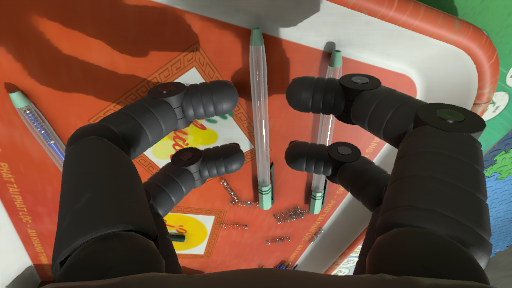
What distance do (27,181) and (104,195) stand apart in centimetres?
16.5

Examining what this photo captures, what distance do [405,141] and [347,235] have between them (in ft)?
0.598

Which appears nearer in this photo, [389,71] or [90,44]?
[90,44]

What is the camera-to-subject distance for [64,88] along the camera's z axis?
0.128 metres

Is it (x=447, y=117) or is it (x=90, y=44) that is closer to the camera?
(x=447, y=117)

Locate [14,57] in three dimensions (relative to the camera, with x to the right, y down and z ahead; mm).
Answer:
(-117, -42, 116)

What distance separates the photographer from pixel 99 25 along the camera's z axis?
112mm

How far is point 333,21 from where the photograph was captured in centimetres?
11.2

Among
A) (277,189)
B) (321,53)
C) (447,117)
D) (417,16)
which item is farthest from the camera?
(277,189)

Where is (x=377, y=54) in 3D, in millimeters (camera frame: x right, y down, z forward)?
(68, -50, 134)

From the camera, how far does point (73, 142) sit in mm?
74

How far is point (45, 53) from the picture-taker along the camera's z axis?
0.383 feet

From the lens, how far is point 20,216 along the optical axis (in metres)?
0.184

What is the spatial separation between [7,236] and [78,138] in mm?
201

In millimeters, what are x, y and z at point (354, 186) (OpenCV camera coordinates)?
(44, 19, 108)

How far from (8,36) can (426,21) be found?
7.47 inches

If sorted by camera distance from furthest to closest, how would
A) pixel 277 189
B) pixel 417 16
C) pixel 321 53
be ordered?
pixel 277 189 > pixel 321 53 > pixel 417 16

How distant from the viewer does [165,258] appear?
0.270 ft

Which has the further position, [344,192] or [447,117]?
[344,192]

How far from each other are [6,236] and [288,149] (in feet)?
0.775

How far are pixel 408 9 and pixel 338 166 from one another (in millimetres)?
74

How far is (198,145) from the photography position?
0.161 meters

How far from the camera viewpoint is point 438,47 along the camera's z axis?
12.0 cm
